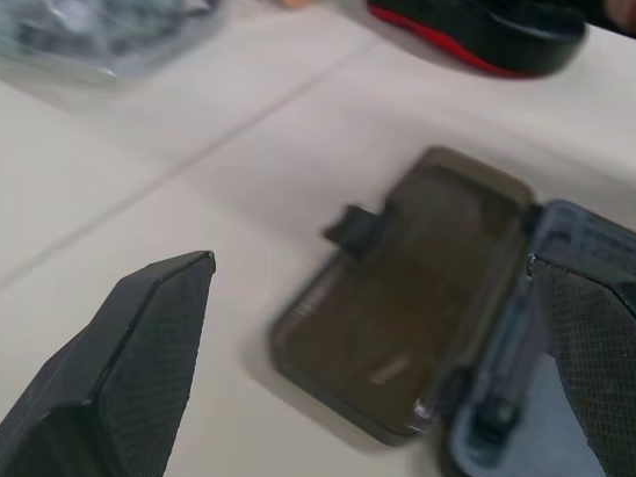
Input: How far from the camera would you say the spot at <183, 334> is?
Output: About 8.3 centimetres
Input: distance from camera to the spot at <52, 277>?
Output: About 22.8 centimetres
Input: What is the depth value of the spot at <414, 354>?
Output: About 21.5 centimetres
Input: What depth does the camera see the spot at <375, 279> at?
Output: About 24.0 centimetres
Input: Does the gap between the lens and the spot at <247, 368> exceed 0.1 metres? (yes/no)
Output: Yes
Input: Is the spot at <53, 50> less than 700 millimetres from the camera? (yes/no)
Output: Yes
